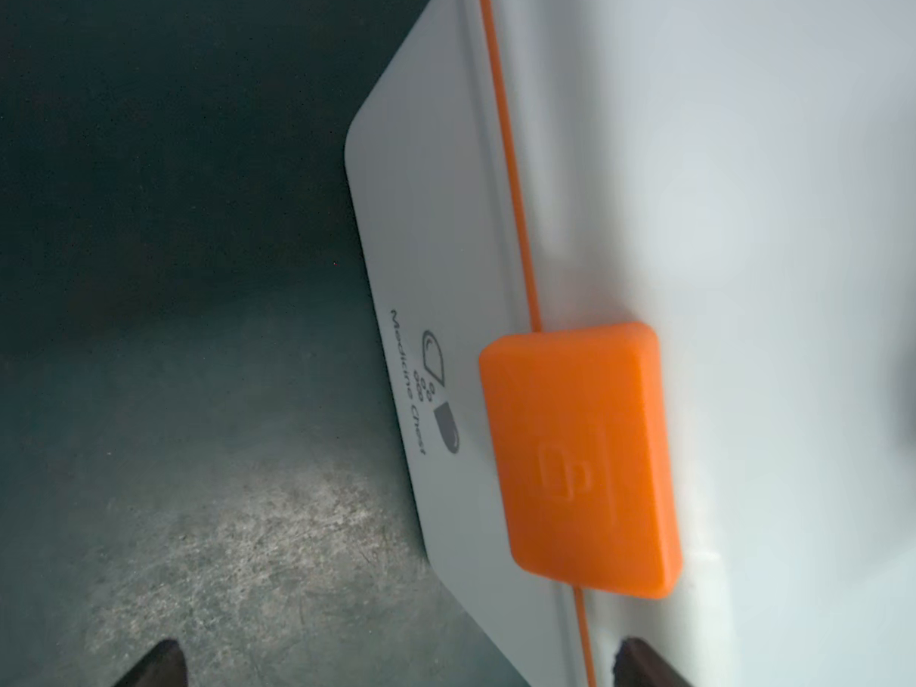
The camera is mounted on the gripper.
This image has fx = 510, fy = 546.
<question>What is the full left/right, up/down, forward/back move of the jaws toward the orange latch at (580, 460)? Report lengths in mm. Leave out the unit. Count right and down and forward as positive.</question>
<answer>[35, -32, 20]</answer>
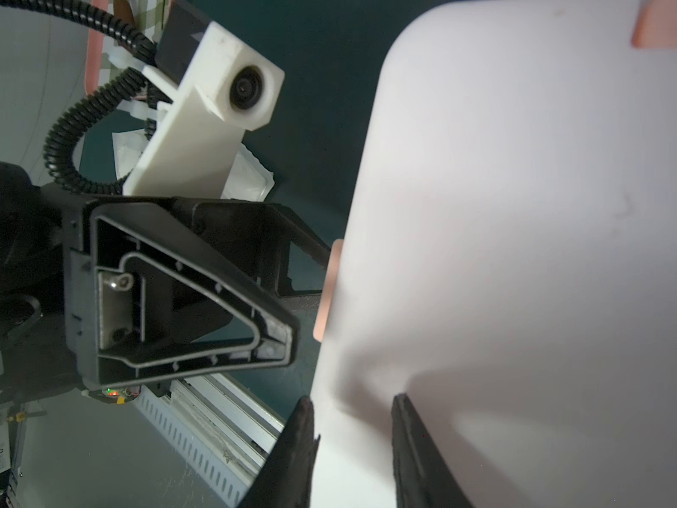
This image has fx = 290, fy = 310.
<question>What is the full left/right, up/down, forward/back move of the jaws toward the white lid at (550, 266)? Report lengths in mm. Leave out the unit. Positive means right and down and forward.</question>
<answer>[51, -52, 1]</answer>
